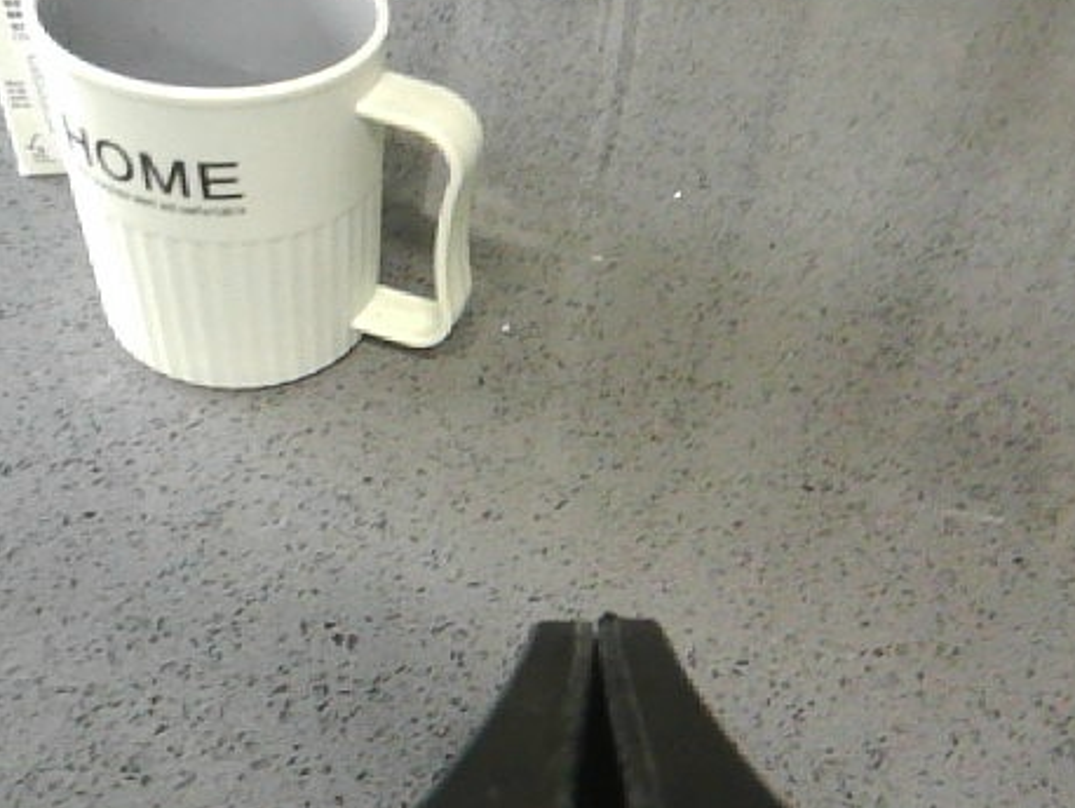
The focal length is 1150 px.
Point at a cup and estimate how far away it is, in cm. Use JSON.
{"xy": [219, 95], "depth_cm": 25.0}
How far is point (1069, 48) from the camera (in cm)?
51.4
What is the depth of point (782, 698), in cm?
27.7
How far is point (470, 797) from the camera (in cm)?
8.0
